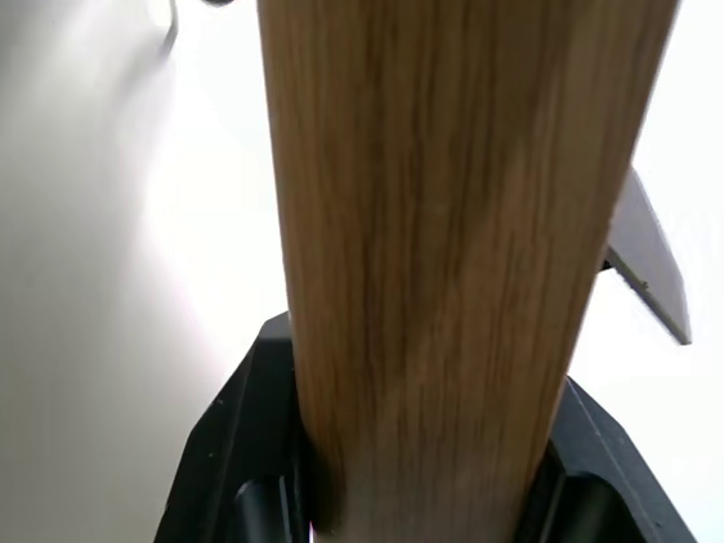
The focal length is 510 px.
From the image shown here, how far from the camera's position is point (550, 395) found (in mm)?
58

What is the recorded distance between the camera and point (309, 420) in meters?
0.06

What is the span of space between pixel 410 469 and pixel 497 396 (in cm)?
1.4

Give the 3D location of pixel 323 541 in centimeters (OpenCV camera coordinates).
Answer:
(-0.5, 3.9, 7.2)

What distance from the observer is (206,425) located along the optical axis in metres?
0.06

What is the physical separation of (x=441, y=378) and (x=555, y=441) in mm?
19

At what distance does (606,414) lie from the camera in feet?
0.23

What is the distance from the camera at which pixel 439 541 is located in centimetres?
6.7

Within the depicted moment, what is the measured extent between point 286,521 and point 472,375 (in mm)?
29

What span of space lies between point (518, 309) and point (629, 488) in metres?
0.03

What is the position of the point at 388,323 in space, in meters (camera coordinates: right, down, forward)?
(0.003, 0.005, 0.052)

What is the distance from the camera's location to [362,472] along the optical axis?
0.200 ft

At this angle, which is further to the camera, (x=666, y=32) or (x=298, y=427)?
(x=298, y=427)

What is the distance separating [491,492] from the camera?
6.2cm

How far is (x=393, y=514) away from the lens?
0.06 m

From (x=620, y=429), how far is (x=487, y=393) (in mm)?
26

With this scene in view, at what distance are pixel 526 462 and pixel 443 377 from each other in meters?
0.02

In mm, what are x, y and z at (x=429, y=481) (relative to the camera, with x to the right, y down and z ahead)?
(8, 25, 61)

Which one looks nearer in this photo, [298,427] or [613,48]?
[613,48]

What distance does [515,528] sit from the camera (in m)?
0.07
